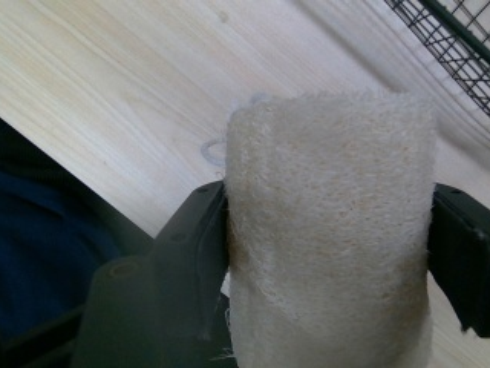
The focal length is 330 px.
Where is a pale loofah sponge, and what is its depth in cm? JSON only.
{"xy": [328, 223], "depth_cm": 7.8}
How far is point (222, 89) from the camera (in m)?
0.209
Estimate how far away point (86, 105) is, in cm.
22.3
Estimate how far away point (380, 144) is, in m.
0.074
